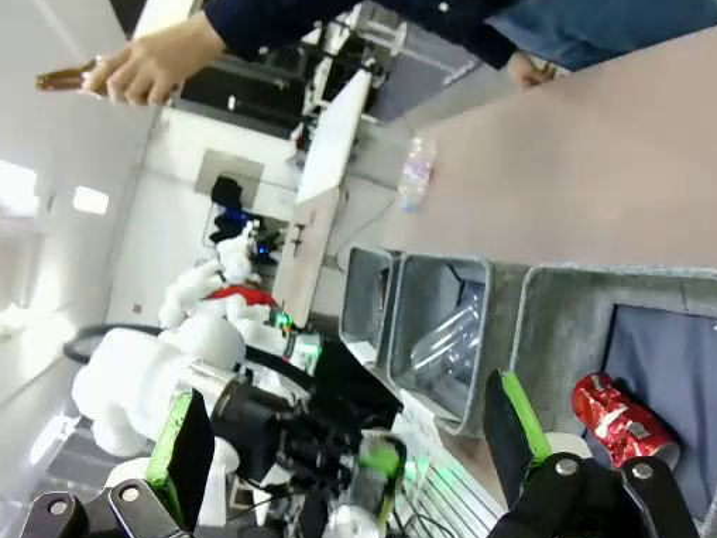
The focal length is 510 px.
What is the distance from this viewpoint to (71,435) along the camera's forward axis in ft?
15.117

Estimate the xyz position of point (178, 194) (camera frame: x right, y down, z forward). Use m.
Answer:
(-2.123, -0.893, 5.799)

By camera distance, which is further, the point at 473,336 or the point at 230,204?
the point at 230,204

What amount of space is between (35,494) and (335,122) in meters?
3.729

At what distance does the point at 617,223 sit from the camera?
54.1 centimetres

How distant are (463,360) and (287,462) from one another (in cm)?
38.4

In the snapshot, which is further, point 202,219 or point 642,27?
point 202,219

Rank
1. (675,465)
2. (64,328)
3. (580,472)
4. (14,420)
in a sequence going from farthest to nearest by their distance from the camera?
(64,328) > (14,420) > (675,465) > (580,472)

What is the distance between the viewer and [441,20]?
0.713m

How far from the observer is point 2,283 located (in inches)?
111.24

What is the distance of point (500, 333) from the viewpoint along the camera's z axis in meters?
0.593

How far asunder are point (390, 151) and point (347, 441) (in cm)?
201.7

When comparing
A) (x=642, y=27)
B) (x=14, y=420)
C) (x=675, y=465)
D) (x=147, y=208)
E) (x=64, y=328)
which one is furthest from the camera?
(x=147, y=208)

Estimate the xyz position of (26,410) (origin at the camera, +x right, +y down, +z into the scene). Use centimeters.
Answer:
(-272.2, 116.5, 350.4)

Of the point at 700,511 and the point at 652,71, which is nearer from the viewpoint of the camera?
the point at 700,511

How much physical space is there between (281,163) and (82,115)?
270.9 cm

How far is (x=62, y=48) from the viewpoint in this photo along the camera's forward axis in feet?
10.155

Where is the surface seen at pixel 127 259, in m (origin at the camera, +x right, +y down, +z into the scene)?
(-2.700, -0.121, 5.621)

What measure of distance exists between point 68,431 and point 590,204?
5.534 metres

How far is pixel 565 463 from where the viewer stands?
10.1 centimetres

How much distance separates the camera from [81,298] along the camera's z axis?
4.542 meters

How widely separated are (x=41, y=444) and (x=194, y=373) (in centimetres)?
462.9

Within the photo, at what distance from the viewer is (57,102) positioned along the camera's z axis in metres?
3.226
